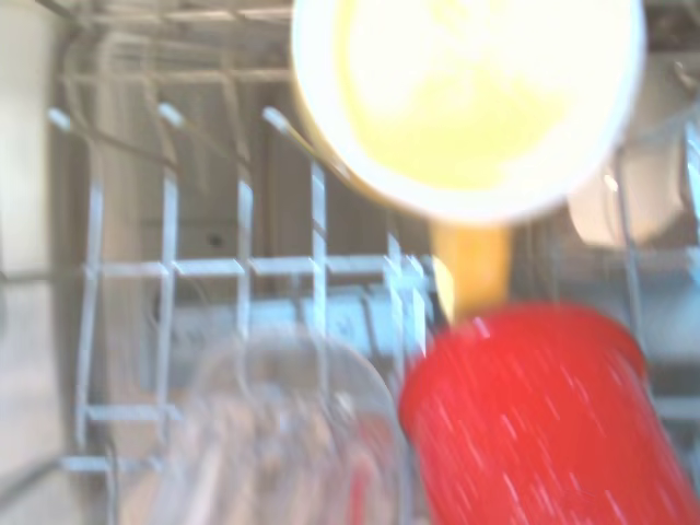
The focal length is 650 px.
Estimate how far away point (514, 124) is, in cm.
17.0
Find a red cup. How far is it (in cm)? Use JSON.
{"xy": [533, 427], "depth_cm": 19.7}
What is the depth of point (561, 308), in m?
0.23
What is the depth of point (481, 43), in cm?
16.8
